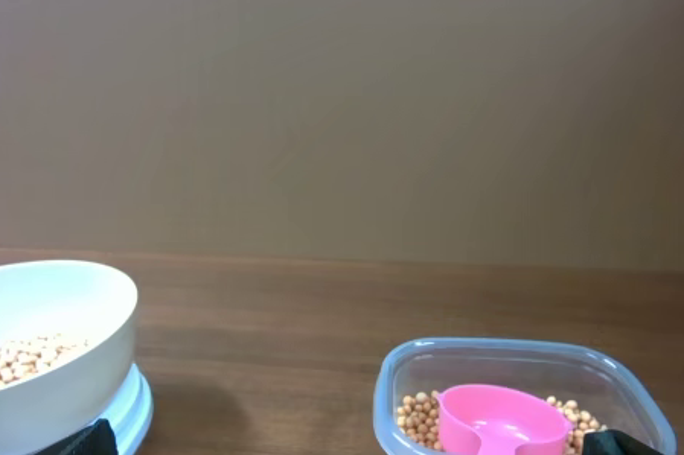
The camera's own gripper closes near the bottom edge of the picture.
Guess how far the scoop at (511, 414) is from the lens. A rough figure will do. Spell it out.

Thirty-one centimetres.

What left-right shift would put the TCP in line with the white bowl at (14, 302)? A rough figure will do. Spell it out.

Twenty-six centimetres left.

How far must I translate sideways so my jaws align with the scoop at (511, 414)? A rough figure will do. Spell it out.

Ten centimetres right.

